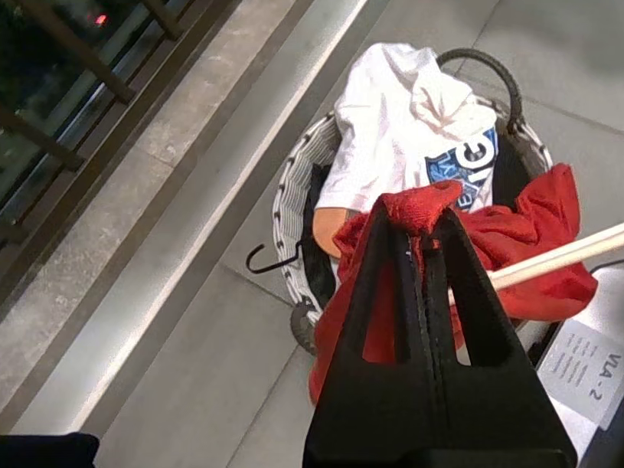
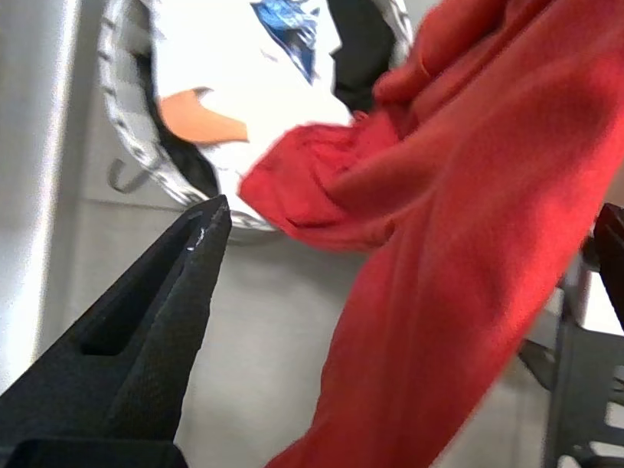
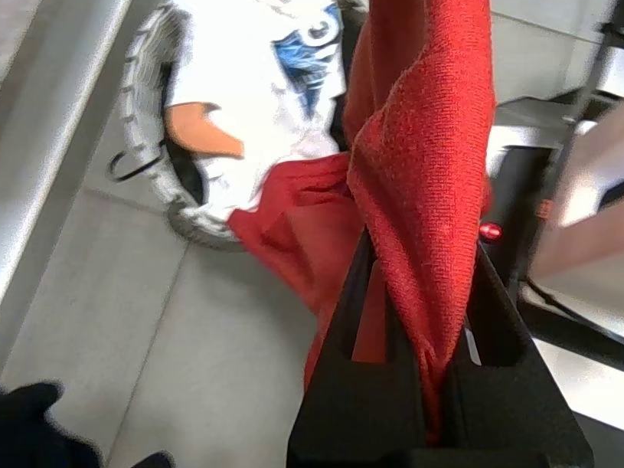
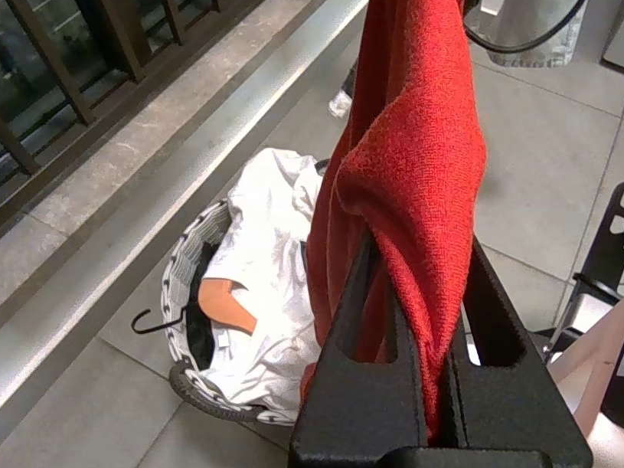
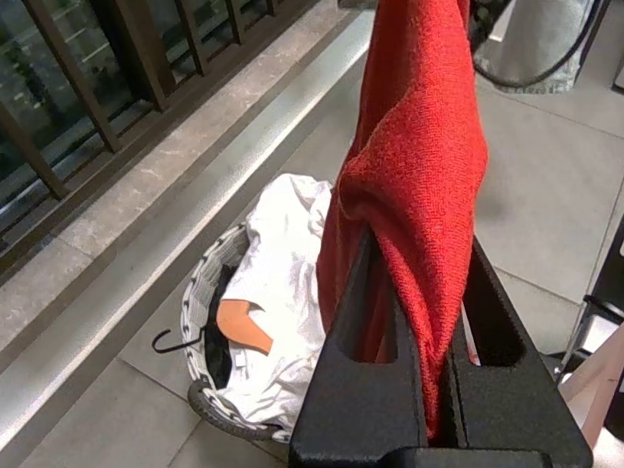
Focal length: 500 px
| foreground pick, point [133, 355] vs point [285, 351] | point [285, 351] |
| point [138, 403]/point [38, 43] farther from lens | point [138, 403] |
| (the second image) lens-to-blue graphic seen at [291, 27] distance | 23.1 inches |
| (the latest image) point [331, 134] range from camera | 58.1 inches |
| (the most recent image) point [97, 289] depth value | 39.1 inches |
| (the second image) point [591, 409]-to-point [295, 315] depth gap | 20.0 inches |
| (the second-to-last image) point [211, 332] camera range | 30.7 inches |
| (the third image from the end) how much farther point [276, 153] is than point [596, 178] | 8.7 inches |
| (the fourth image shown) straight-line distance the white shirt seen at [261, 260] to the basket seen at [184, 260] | 4.9 inches |
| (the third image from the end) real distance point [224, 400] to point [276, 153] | 20.3 inches |
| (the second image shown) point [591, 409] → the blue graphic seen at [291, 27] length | 20.2 inches |
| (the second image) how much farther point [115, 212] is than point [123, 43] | 13.7 inches |
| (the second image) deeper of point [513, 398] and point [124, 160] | point [124, 160] |
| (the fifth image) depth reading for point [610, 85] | 59.6 inches |
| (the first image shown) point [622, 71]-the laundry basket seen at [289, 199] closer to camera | the laundry basket seen at [289, 199] |
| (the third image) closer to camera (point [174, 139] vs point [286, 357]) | point [174, 139] |
